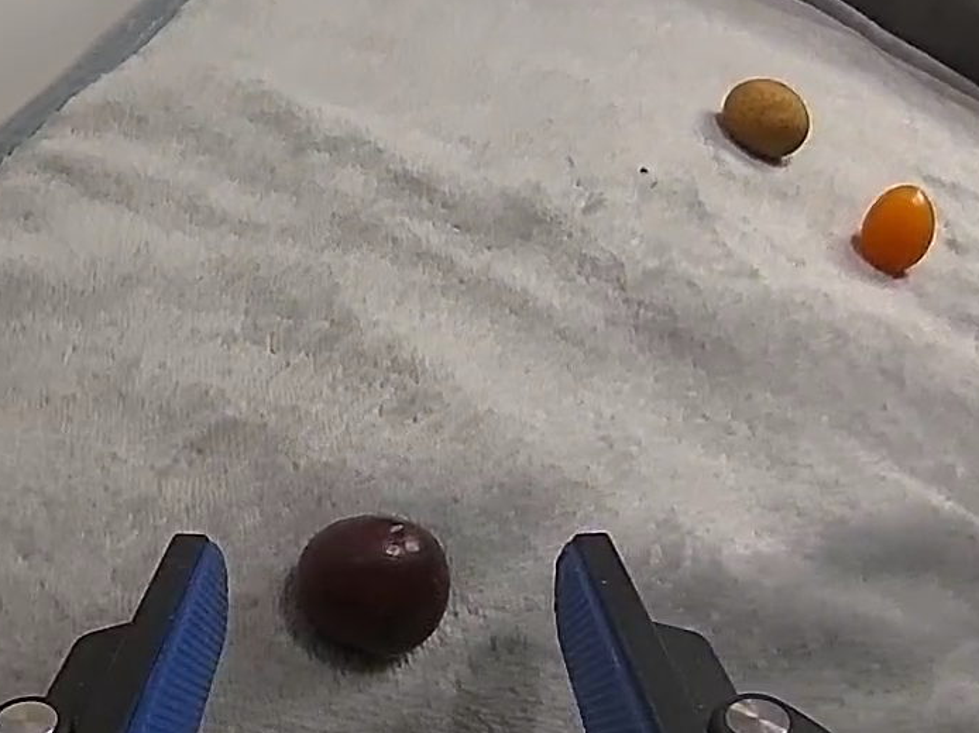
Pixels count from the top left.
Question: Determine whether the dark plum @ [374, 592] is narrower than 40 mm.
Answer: yes

